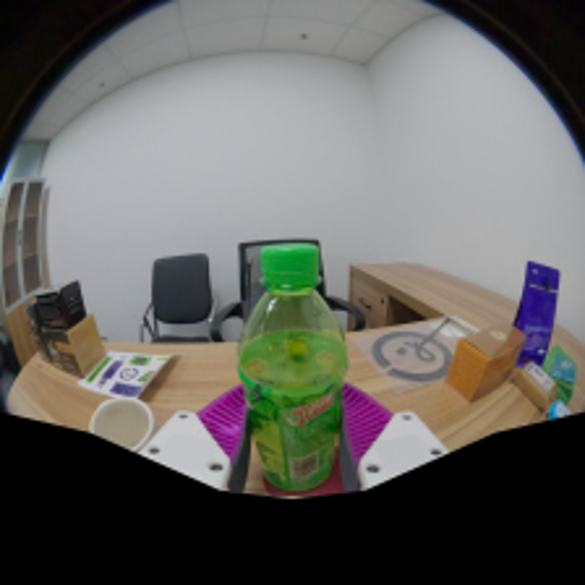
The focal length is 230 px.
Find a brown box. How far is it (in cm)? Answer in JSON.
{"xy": [481, 361], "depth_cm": 20.0}
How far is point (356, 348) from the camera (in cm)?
39.5
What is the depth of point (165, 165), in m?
1.18
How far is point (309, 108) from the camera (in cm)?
120.9
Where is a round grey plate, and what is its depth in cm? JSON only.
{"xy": [411, 348], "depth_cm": 37.0}
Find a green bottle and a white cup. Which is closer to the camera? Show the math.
Green bottle: pixel (296, 387), depth ~ 9.0 cm
White cup: pixel (121, 416), depth ~ 14.0 cm
Comparison: 9.0 < 14.0
Closer to the camera: green bottle
